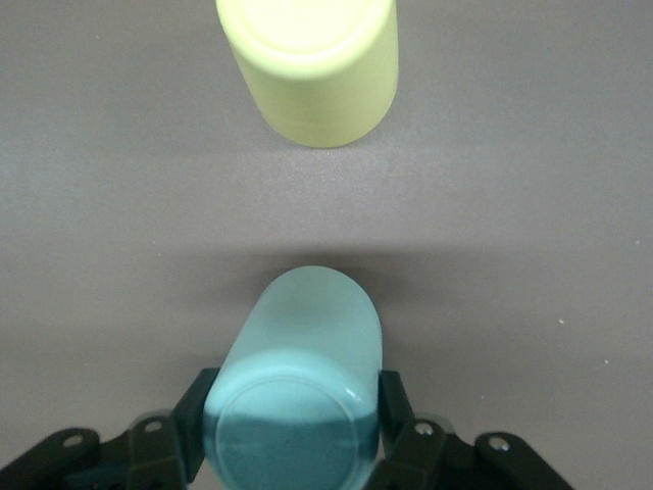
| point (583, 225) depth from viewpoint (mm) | 200 |
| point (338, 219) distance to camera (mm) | 208 |
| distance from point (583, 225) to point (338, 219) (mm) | 125 |
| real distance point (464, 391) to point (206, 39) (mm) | 231 |
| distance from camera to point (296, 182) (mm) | 208 |
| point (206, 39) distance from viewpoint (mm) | 204 |
